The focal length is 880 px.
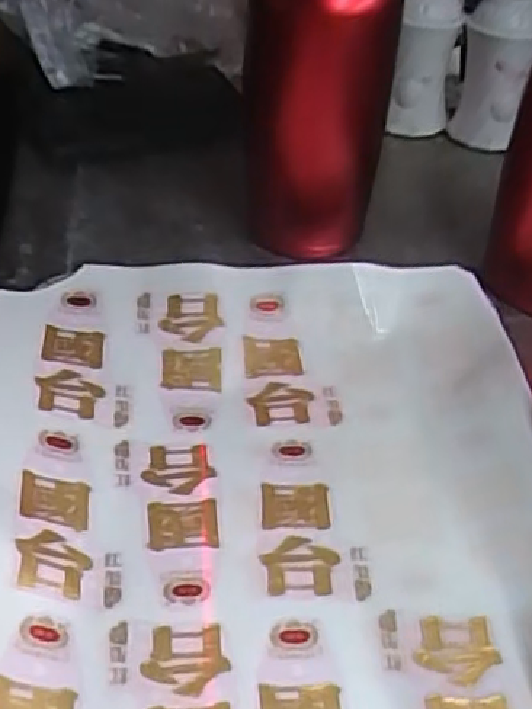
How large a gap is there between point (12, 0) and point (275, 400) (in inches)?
16.85

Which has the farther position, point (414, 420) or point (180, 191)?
point (180, 191)

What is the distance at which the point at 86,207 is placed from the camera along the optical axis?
0.584m

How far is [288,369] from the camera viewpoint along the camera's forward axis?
469mm

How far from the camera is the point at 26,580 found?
1.134ft

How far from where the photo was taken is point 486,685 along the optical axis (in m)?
0.334

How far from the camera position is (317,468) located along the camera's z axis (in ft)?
1.370

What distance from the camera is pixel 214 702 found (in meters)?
0.326

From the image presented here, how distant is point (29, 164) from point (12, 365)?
255mm

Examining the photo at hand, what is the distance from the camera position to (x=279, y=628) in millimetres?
352

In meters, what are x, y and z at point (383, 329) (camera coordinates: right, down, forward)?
(0.064, -0.014, 0.482)

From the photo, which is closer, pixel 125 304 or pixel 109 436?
pixel 109 436

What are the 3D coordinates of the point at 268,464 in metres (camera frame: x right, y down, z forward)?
(0.001, 0.053, 0.419)

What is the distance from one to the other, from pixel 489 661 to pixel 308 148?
322 mm

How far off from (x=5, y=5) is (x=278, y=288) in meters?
0.370

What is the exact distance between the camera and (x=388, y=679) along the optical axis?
33.6 centimetres

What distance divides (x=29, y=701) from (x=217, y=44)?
60.6 cm

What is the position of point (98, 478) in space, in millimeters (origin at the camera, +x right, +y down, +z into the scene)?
(-77, 57, 400)

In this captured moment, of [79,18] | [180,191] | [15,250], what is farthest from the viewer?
[79,18]

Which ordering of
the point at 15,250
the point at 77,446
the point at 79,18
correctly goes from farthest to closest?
the point at 79,18
the point at 15,250
the point at 77,446

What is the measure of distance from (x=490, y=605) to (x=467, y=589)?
0.011 meters

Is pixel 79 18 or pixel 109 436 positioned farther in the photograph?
pixel 79 18

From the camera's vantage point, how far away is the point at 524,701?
1.075 ft
